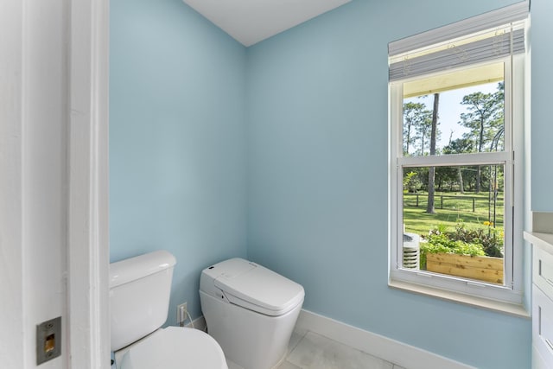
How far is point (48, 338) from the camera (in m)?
0.296
